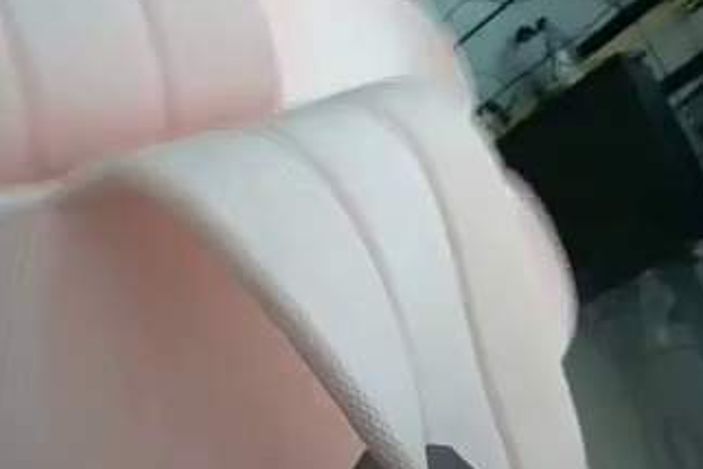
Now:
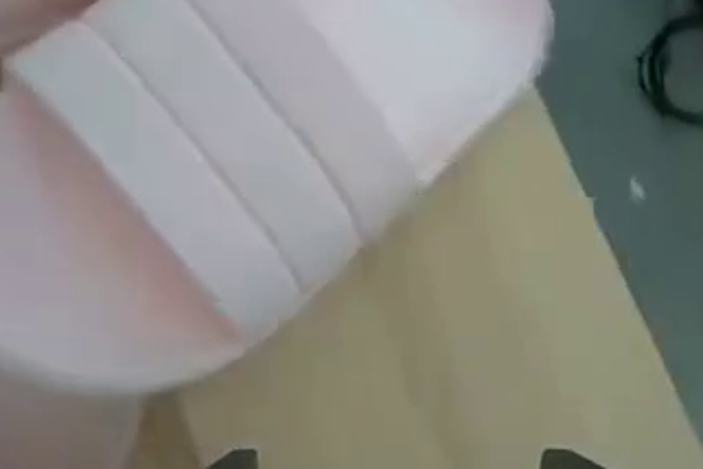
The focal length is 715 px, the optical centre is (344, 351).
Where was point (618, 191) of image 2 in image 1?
hidden
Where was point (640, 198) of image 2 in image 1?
hidden
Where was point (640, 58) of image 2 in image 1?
hidden
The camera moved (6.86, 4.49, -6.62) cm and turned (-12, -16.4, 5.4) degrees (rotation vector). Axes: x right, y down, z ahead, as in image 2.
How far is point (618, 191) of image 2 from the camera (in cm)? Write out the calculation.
Match in image 1: hidden, so can't triangulate
Depth ≈ 178.2 cm
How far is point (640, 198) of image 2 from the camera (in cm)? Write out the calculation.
Match in image 1: hidden, so can't triangulate
Depth ≈ 180.4 cm
